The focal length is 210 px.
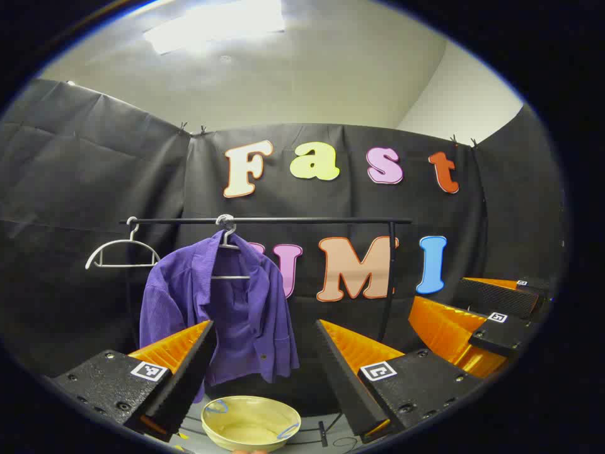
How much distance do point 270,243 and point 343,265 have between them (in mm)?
329

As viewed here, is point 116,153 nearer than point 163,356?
No

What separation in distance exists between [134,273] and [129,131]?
29.43 inches

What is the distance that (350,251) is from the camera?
0.789m

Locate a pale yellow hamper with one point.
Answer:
[250,423]

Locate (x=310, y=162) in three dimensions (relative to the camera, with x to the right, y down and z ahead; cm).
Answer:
(4.5, -33.6, 89.6)

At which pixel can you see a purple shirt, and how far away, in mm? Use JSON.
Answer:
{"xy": [225, 309], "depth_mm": 490}

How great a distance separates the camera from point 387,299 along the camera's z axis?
481 mm

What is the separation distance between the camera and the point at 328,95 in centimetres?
158.8

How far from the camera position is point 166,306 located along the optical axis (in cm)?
30.6

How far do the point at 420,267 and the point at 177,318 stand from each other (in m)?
0.897

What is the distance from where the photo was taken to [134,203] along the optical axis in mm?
620

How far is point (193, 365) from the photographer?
0.250ft

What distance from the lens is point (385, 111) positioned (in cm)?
168.5

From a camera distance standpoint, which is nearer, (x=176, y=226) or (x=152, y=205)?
(x=152, y=205)

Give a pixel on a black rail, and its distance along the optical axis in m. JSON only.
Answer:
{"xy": [266, 221], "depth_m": 0.500}

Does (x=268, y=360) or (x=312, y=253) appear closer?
(x=268, y=360)

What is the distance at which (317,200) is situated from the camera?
857 mm

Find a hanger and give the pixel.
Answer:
(226, 243)

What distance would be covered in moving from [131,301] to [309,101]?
2.280 meters

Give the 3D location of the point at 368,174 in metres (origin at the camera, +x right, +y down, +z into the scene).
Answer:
(0.310, -0.265, 0.860)
